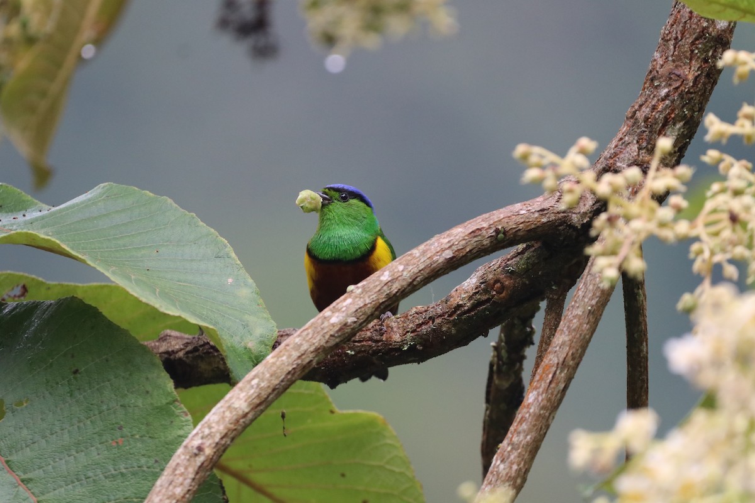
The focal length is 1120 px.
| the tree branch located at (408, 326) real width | 1.2 in |
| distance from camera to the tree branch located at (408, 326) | 26.8 in |
